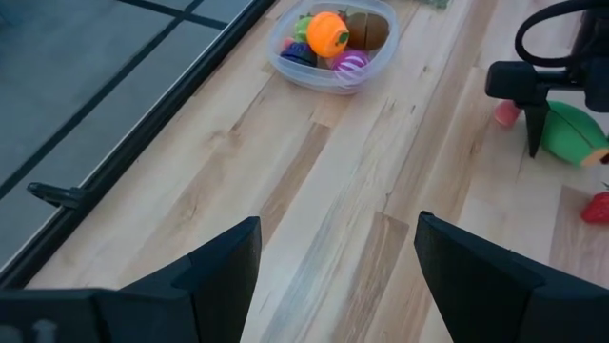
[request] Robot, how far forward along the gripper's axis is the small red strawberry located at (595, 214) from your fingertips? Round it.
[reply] 7 in.
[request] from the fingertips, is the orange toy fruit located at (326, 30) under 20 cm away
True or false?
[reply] False.
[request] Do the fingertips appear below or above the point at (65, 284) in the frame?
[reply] Above.
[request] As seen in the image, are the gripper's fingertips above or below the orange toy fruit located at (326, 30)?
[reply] Below.
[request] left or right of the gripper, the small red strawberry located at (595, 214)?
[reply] Right.
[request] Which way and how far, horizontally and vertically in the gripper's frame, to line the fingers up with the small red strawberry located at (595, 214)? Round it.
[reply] 11 in to the right; 3 in down.
